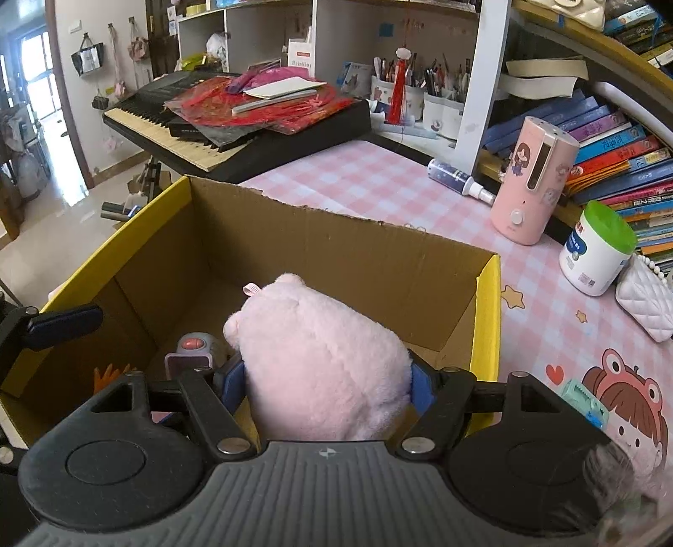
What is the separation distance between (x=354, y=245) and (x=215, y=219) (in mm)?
117

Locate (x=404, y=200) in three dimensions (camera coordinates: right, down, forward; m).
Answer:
(0.112, -0.110, 0.421)

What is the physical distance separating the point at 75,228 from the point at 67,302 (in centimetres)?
206.4

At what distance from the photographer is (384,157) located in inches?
20.27

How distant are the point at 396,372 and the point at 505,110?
528mm

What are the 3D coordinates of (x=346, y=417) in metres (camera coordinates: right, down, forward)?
(0.007, 0.046, 0.098)

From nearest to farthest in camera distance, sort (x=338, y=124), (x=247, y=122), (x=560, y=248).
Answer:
(x=560, y=248) < (x=247, y=122) < (x=338, y=124)

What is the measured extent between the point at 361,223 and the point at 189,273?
0.163 metres

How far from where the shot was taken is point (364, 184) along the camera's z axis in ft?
1.462

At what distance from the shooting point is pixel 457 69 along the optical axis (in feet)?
1.870

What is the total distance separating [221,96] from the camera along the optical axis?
0.564 m

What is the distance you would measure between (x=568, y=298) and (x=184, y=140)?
68.8cm

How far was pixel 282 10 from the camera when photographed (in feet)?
2.502

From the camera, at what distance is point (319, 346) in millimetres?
109

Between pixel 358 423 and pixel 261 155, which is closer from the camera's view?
pixel 358 423

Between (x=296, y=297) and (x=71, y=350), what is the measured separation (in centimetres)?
16.1

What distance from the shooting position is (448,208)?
415mm

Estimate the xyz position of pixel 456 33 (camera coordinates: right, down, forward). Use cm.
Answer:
(31.2, -58.4, 52.5)

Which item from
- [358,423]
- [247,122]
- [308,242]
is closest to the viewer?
[358,423]

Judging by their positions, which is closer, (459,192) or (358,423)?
(358,423)

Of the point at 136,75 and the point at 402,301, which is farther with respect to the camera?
the point at 136,75

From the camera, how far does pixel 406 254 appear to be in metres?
0.198

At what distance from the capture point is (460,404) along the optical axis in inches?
2.82
